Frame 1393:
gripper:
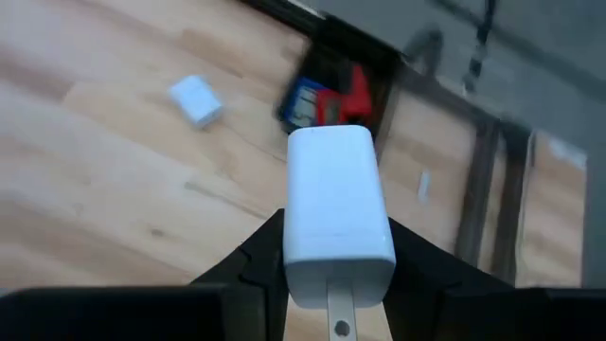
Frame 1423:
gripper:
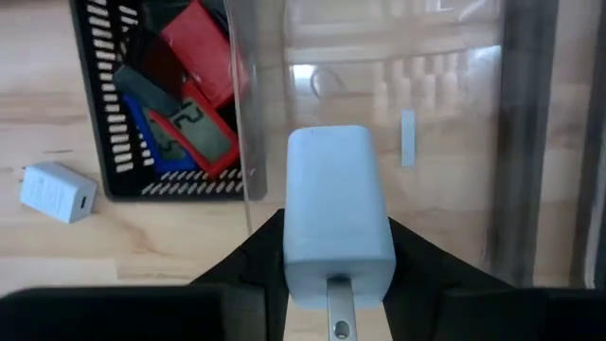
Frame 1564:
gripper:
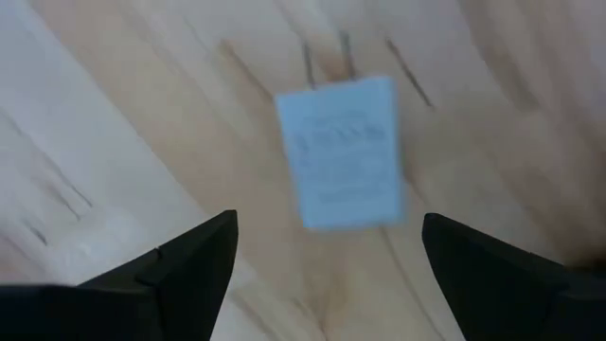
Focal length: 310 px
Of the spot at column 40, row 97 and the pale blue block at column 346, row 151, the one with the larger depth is the spot at column 40, row 97.
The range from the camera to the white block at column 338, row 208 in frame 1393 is 8.0 centimeters.
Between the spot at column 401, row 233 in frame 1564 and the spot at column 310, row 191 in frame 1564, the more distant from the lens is the spot at column 401, row 233 in frame 1564.
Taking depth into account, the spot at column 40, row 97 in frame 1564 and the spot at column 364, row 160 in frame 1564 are 14.1 centimeters apart.
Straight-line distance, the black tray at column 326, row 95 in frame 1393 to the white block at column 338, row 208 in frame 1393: 28.9 centimeters.
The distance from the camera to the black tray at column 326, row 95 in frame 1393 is 35.1 centimeters.
